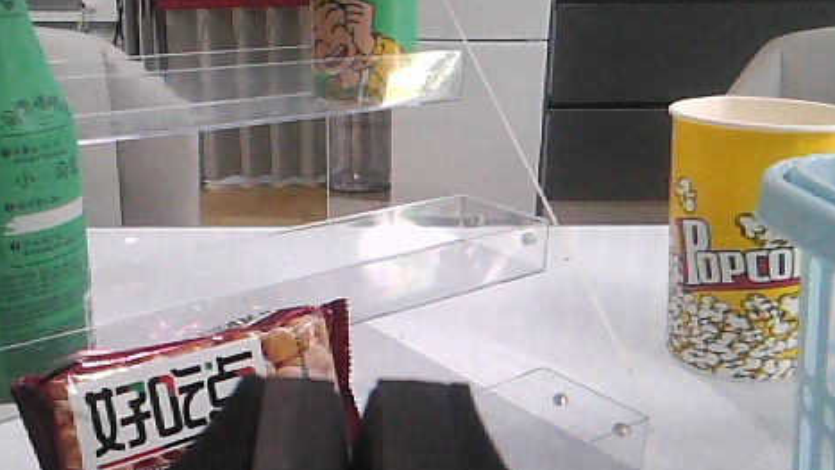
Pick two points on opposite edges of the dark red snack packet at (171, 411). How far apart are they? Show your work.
Real size ≈ 13.7 cm
Opposite edges: (40, 464), (347, 342)
Size in the image = sqrt((347 - 40)^2 + (464 - 342)^2) = 330 px
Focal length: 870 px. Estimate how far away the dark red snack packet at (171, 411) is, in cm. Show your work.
Distance = focal length * real size / size in the image = 870 * 13.7 / 330 = 36.1 cm
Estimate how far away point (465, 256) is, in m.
0.48
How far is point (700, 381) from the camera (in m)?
0.60
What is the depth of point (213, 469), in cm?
9.1
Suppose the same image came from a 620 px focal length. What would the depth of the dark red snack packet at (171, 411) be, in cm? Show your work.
Distance = focal length * real size / size in the image = 620 * 13.7 / 330 = 25.7 cm
